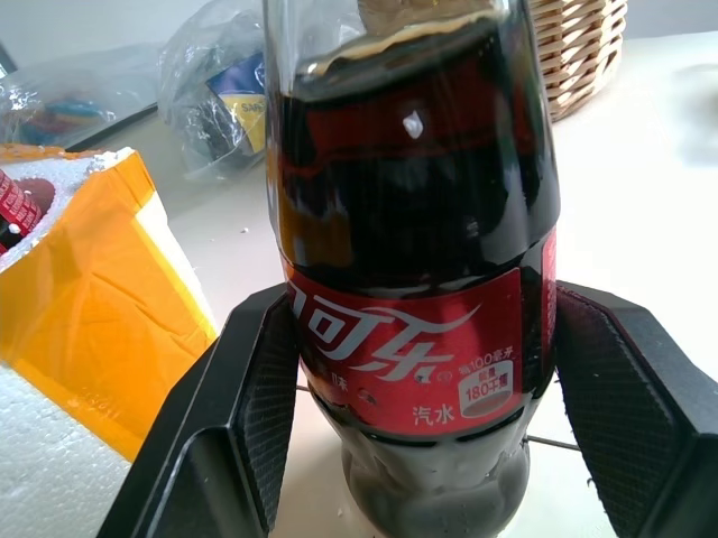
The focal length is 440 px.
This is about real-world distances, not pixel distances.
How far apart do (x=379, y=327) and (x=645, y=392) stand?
0.038 metres

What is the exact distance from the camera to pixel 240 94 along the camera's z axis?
321 millimetres

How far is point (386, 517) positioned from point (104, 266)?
9.5 centimetres

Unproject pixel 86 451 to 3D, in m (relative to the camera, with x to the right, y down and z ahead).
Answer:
(-0.070, 0.047, 0.114)

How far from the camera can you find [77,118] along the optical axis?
44.8 cm

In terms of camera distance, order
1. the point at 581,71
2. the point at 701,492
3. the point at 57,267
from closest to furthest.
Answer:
the point at 701,492, the point at 57,267, the point at 581,71

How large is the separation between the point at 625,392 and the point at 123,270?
120mm

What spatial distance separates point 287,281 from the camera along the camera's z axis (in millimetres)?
78

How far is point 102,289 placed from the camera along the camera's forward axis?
4.56 inches

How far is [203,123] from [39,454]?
0.880 ft

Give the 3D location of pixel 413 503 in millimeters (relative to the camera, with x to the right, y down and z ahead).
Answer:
(12, 51, 96)

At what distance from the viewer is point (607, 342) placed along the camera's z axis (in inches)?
2.76

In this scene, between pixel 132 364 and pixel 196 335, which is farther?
pixel 196 335

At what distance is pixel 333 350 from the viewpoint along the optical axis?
73 millimetres

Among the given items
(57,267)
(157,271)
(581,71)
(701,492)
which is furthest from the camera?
(581,71)

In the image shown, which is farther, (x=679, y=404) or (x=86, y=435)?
(x=86, y=435)

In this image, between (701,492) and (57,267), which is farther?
(57,267)

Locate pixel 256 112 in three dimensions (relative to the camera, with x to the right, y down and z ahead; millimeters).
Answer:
(-75, -117, 331)

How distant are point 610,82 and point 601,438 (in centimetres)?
33.4

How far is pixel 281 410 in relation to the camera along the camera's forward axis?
0.076 m

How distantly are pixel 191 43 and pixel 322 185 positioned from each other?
317mm

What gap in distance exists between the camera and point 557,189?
71 mm

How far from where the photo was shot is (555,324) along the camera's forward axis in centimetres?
8.7
